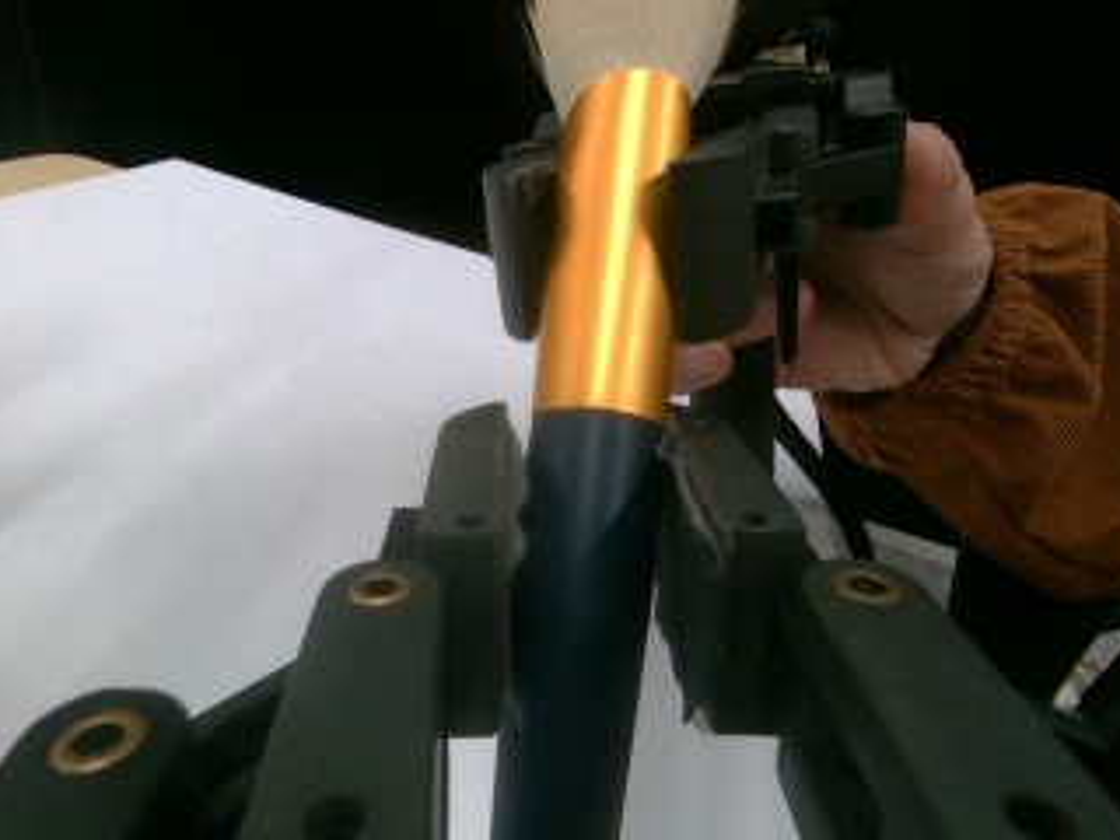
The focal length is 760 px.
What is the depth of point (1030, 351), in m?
0.23
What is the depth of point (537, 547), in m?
0.09
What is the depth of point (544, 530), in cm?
8.4
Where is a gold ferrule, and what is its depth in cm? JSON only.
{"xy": [607, 306], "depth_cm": 8.5}
